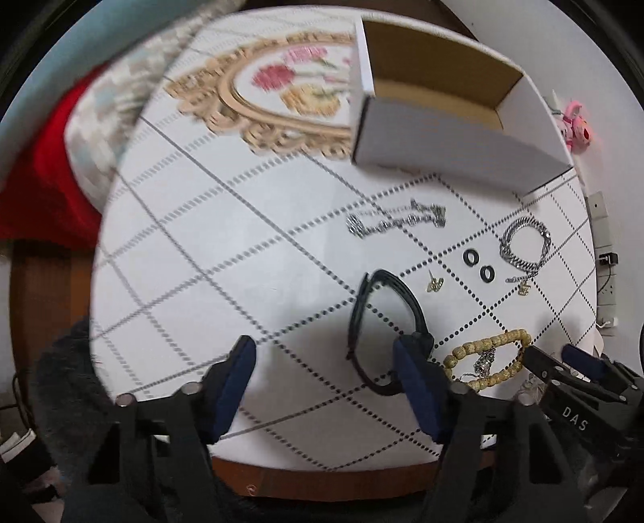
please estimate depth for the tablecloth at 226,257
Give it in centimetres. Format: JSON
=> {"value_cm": 16.3}
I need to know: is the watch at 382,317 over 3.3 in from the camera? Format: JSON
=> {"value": true}
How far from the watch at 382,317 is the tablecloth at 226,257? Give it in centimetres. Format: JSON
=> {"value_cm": 11.6}
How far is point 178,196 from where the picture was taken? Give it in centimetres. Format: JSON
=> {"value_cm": 16.8}
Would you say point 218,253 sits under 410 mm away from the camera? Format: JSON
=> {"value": true}
